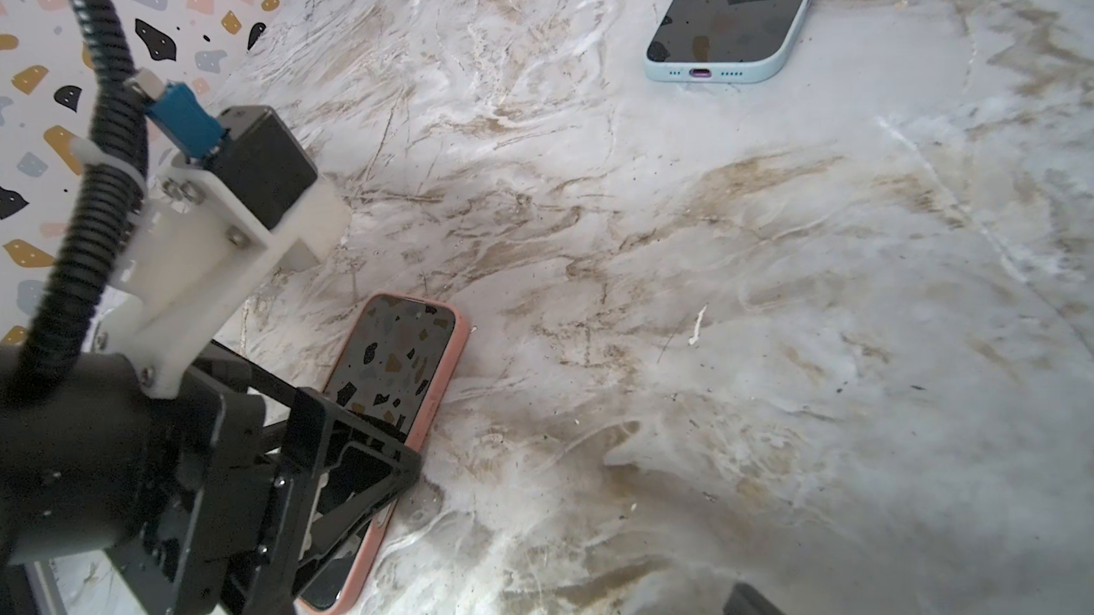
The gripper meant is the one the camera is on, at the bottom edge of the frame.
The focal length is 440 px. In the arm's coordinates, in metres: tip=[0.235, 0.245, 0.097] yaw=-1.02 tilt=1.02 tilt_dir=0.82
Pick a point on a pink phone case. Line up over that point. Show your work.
Pink phone case: pixel (374, 537)
Spot straight below the gripper: (596, 609)
Gap right in the picture ≈ -0.099 m
Gap up in the picture ≈ 0.028 m
Picture right, in the arm's axes = (cos(yaw), sin(yaw)) = (cos(-1.02), sin(-1.02)) = (0.523, -0.852)
Picture up, in the arm's axes = (-sin(yaw), cos(yaw)) = (0.852, 0.523)
Move = gap right × picture right + gap up × picture up = -0.099 × (0.523, -0.852) + 0.028 × (0.852, 0.523) = (-0.028, 0.099) m
Target = tip + move = (0.235, 0.245) + (-0.028, 0.099) = (0.207, 0.344) m
Length of the move = √((-0.028)² + 0.099²) = 0.103 m
Lined up before moving (within 0.02 m)? 0.103 ≥ 0.02, so no
